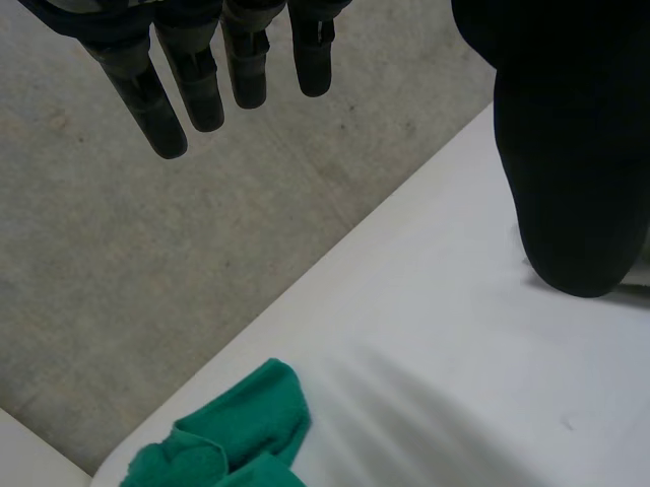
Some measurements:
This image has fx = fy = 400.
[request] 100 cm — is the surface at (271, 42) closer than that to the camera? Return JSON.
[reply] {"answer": true}
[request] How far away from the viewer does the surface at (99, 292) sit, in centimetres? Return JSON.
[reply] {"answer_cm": 58.7}
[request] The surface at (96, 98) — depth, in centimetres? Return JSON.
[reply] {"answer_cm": 57.0}
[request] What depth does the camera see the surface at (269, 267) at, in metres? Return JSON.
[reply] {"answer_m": 0.677}
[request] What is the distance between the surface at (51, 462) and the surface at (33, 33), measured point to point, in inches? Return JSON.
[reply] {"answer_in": 23.0}
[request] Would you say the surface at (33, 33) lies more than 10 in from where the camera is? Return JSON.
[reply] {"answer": true}
